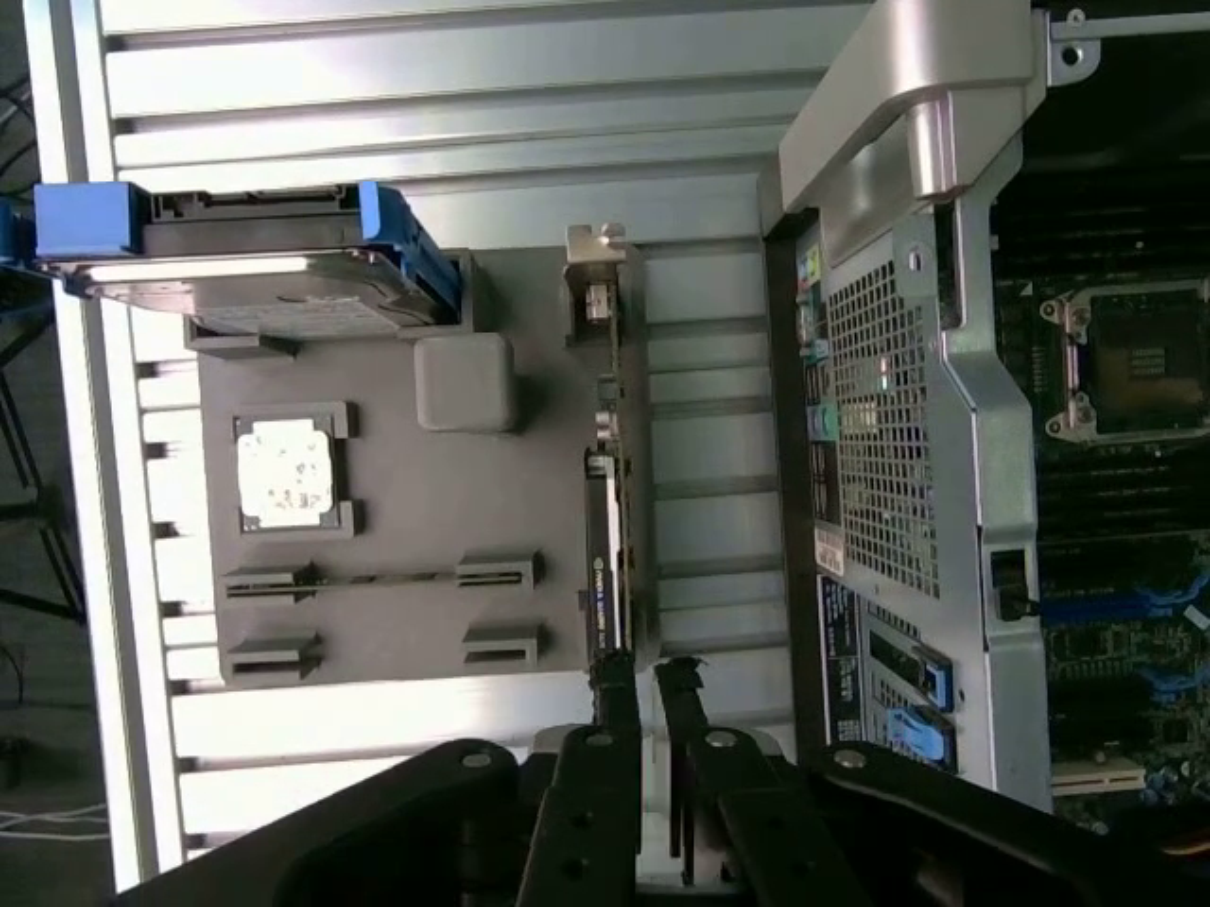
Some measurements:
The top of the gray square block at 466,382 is 14.7 centimetres above the work surface.
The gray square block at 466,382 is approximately 2.9 centimetres in width.
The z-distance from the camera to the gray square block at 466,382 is 22.3 centimetres.
